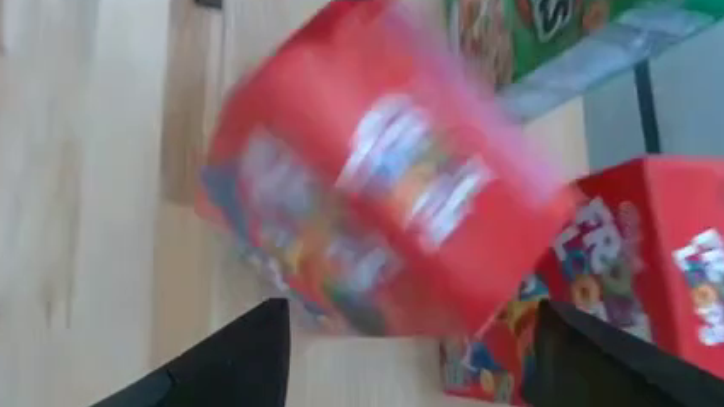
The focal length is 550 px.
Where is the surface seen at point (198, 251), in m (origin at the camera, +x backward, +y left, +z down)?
(-0.353, 0.106, 0.031)

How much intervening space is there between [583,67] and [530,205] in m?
0.129

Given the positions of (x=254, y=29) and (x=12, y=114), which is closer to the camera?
(x=254, y=29)

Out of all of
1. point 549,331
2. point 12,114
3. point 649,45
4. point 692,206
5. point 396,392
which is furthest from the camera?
point 12,114

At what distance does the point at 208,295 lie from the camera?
0.349m

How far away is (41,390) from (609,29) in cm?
33.2

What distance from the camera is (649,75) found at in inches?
78.05

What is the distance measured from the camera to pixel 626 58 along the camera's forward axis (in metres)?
0.216

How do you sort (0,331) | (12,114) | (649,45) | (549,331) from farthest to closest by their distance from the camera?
1. (12,114)
2. (0,331)
3. (649,45)
4. (549,331)

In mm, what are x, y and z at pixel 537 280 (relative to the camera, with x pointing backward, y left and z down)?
(-182, -59, 26)

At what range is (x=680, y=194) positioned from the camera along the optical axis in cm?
14.3

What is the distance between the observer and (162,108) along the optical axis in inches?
14.35

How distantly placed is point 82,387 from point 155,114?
0.174 m

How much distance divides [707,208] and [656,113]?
81.44 inches

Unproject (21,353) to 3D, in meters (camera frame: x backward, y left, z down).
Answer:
(-0.302, 0.191, 0.084)

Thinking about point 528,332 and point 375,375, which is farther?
point 375,375

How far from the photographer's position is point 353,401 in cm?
21.9

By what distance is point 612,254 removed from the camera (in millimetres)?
154

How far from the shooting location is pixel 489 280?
11.0cm

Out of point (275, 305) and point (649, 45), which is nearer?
point (275, 305)

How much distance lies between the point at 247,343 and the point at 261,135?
4.9cm

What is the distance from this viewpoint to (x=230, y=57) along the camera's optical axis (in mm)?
231
